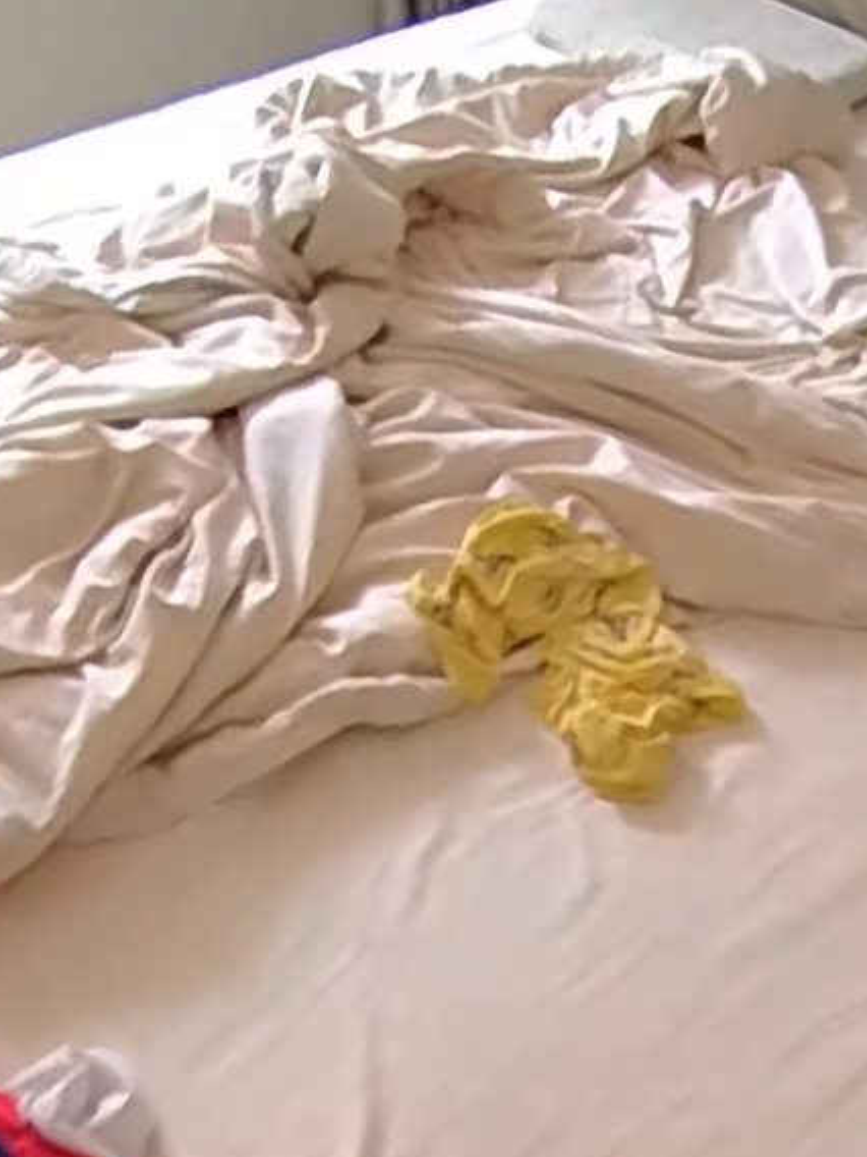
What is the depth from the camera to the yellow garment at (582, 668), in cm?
120.8
